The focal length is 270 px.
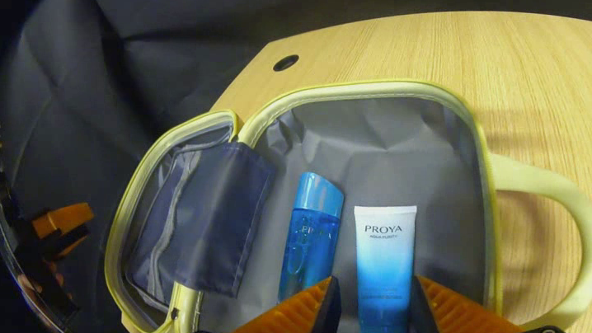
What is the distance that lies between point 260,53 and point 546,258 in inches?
25.46

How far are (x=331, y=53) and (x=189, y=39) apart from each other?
29.8 centimetres

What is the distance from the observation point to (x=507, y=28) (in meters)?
0.287

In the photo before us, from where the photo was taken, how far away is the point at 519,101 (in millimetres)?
228

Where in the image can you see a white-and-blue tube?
[384, 276]

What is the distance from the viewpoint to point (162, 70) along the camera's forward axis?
473 mm

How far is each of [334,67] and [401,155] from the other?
27.1 cm

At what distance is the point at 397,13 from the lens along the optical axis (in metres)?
0.395

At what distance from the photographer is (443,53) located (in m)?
0.334

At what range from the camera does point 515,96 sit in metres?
0.234

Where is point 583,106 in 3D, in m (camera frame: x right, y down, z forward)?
(0.341, -0.091, 0.169)

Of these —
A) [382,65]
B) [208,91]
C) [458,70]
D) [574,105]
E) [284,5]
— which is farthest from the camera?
[208,91]

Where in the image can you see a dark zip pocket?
(203, 227)

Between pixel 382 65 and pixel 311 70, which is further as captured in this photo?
pixel 311 70

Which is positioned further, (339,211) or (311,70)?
(311,70)

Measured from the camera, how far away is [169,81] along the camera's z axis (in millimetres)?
500

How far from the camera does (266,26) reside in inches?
19.79

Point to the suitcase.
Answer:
[368,112]

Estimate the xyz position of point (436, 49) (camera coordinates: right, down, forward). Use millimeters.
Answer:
(212, -219, 344)

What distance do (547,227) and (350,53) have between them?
428mm

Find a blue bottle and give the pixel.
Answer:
[311, 235]
